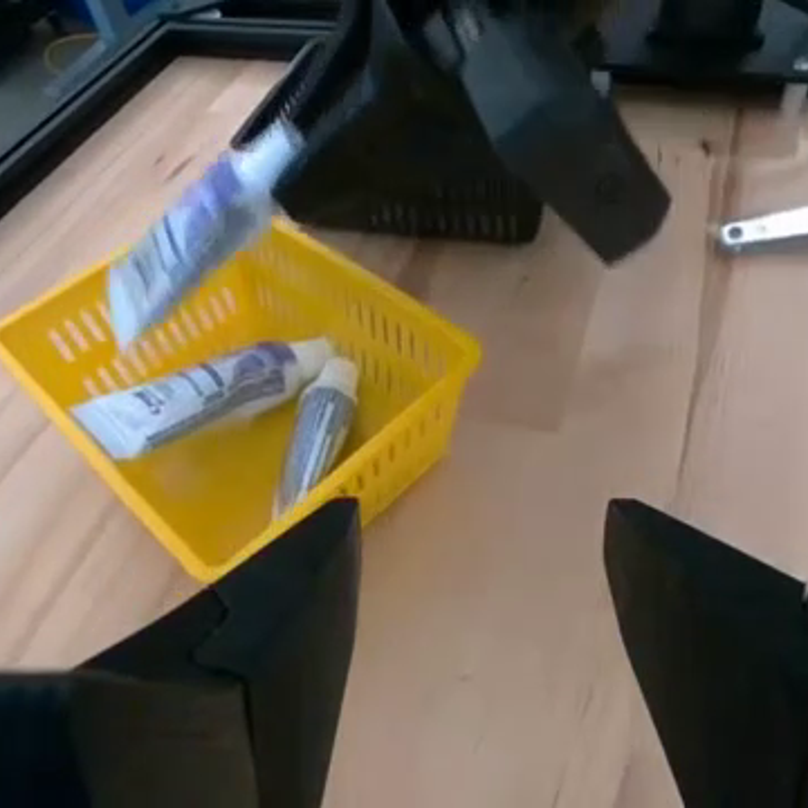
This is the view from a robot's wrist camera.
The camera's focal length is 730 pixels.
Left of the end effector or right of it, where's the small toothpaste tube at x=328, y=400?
Left.
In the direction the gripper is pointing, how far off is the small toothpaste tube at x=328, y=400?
6.0in.
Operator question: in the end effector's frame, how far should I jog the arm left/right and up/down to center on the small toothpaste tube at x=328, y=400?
Left: 1.7in, down: 1.2in.
